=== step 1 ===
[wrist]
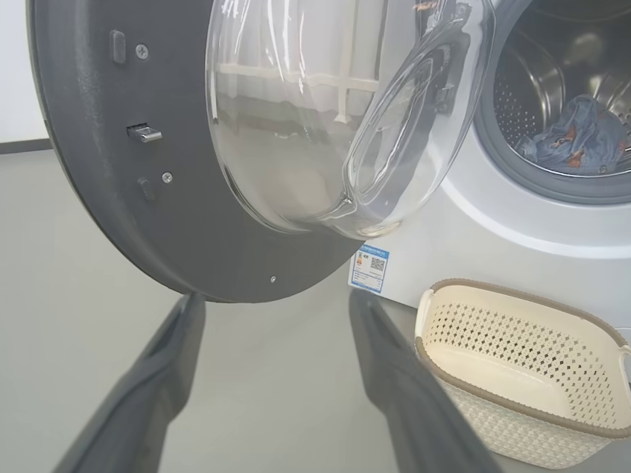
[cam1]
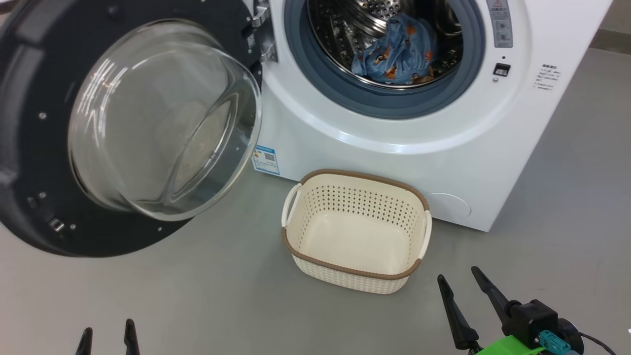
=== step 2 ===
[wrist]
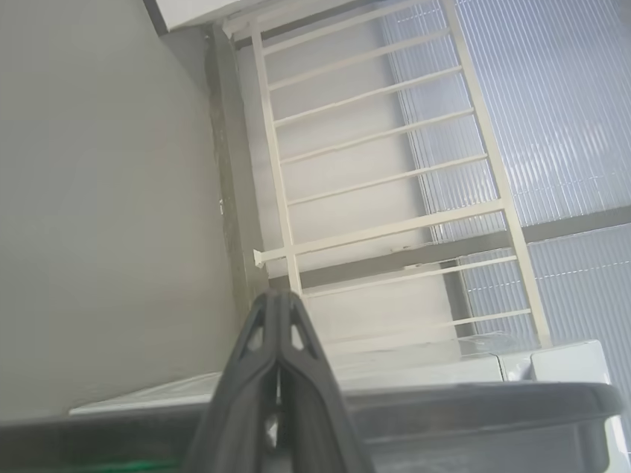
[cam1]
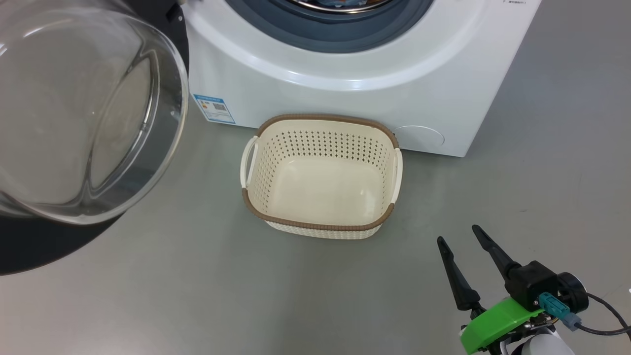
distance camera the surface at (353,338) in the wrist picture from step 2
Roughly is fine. About 107 centimeters.
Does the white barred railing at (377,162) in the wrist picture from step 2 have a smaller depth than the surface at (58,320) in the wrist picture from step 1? No.
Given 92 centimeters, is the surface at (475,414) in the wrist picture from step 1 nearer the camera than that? Yes.
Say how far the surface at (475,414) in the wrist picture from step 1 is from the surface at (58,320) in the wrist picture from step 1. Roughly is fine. About 73 centimeters.
